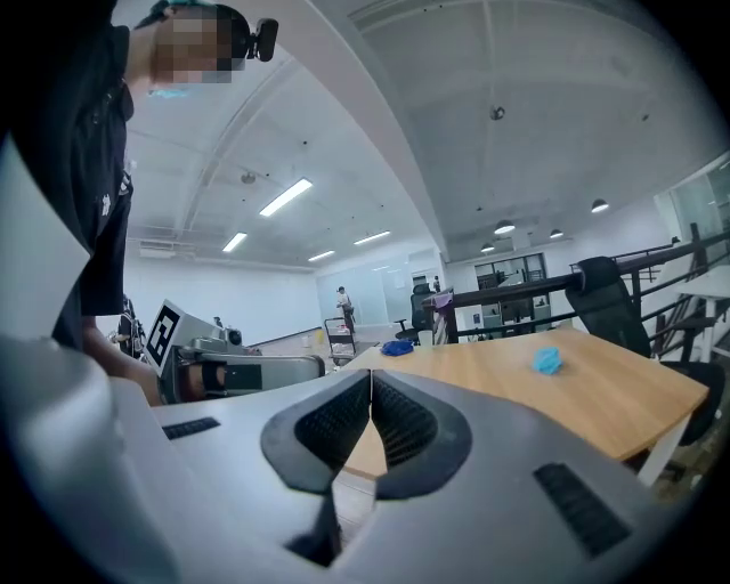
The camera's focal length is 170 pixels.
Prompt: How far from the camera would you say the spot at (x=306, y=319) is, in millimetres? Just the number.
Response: 6964

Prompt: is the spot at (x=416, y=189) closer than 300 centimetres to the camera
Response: Yep

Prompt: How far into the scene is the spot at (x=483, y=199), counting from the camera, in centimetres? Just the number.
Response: 421.4

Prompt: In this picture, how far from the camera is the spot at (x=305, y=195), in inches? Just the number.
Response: 144.9

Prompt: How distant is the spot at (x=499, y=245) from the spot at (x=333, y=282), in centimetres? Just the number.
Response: 672.4

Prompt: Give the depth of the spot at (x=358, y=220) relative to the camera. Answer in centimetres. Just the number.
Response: 553.7

